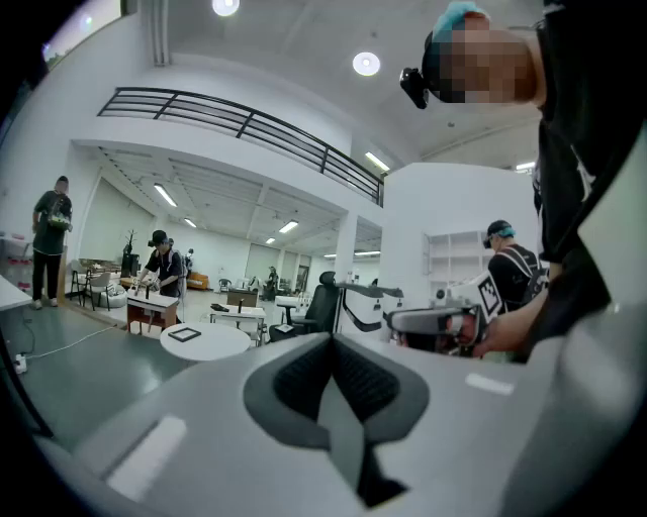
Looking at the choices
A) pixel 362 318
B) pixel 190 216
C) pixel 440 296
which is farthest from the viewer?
pixel 190 216

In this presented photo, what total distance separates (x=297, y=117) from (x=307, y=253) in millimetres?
4816

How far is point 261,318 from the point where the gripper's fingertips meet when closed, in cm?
214.8

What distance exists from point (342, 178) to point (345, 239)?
130.7 centimetres

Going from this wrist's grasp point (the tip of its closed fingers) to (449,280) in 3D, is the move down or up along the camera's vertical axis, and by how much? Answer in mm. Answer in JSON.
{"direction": "down", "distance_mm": 262}

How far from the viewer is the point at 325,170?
8.844 ft

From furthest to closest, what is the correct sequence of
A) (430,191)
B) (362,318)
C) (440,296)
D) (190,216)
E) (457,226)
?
1. (190,216)
2. (430,191)
3. (457,226)
4. (362,318)
5. (440,296)

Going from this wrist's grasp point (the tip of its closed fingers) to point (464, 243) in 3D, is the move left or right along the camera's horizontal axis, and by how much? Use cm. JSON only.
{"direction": "right", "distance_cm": 186.9}

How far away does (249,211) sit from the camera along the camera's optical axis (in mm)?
3748

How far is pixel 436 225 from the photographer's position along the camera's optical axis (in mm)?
2145

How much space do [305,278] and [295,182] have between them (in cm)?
454.8

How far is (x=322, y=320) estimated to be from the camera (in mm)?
1576

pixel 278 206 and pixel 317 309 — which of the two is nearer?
pixel 317 309

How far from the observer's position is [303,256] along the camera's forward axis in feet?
20.204

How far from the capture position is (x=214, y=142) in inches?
58.23

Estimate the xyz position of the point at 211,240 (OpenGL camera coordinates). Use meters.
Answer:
(-4.586, 0.651, -5.116)

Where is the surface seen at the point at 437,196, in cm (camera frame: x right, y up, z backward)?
(186.5, 105.1, -219.4)

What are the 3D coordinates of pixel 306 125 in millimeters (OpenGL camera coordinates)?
(-452, 2734, -2559)

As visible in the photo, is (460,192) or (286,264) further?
(286,264)

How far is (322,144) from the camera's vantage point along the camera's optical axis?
2.608 metres

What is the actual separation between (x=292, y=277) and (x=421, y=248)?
5.059 meters

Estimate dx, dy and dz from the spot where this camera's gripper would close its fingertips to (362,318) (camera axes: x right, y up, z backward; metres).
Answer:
(0.358, -0.613, -1.456)

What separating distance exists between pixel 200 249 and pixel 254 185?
171.95 inches

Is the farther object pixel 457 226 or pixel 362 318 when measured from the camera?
pixel 457 226

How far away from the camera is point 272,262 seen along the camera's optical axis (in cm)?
637.1

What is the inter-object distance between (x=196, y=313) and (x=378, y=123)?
22.936 feet

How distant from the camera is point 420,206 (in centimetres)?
246.5
